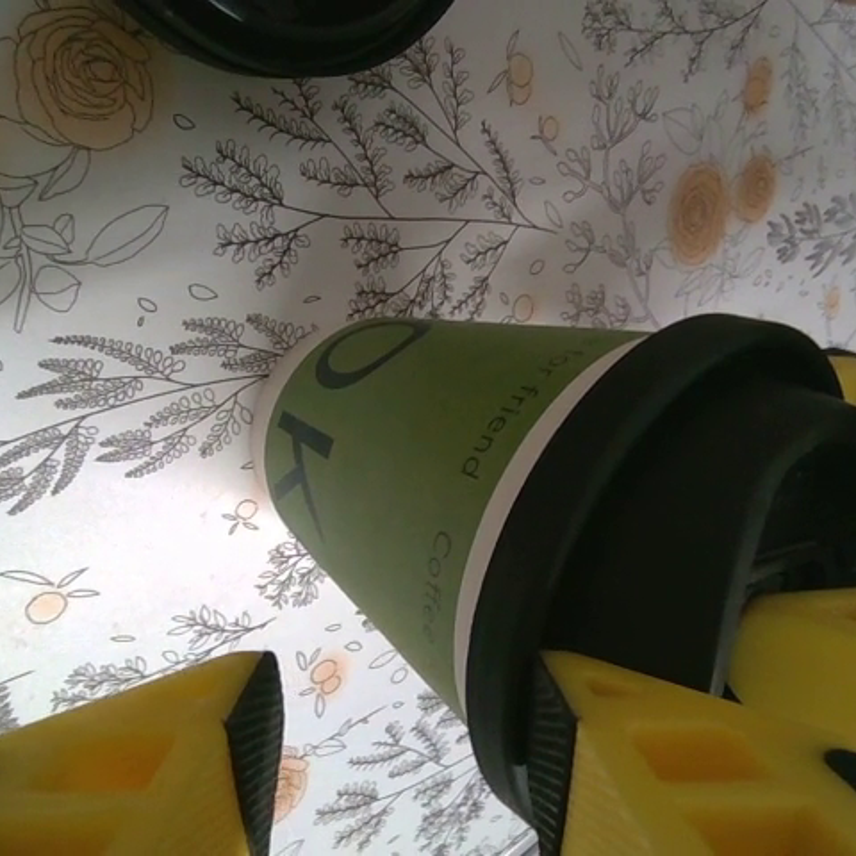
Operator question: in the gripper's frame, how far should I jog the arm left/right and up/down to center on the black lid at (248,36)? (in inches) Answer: The sideways and vertical offset from the gripper's axis to the black lid at (248,36) is 1.1 inches left and 3.2 inches up.
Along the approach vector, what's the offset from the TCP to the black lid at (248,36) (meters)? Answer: The forward distance from the fingertips along the gripper's pointing direction to the black lid at (248,36) is 0.072 meters.
